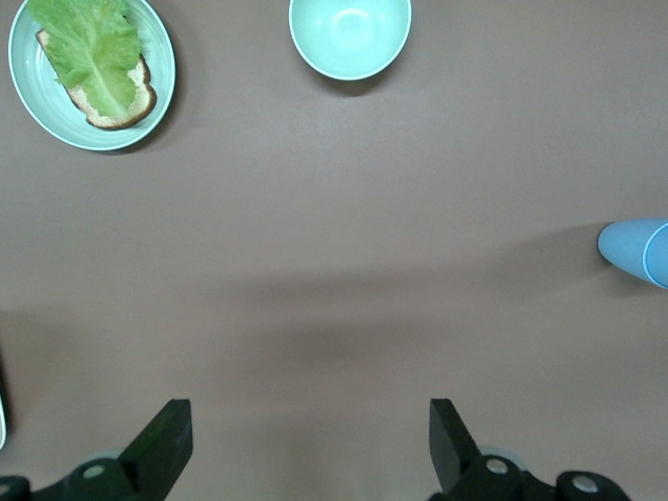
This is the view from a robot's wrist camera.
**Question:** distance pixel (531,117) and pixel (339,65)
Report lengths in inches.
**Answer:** roughly 9.7 inches

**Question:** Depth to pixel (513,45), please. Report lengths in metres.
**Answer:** roughly 0.488 metres

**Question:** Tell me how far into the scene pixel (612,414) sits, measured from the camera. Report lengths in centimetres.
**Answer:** roughly 57.1 centimetres

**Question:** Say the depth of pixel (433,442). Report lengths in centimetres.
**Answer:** roughly 14.5 centimetres

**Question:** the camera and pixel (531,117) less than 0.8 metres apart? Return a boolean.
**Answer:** true

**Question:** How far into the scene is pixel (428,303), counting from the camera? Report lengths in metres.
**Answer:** roughly 0.548 metres

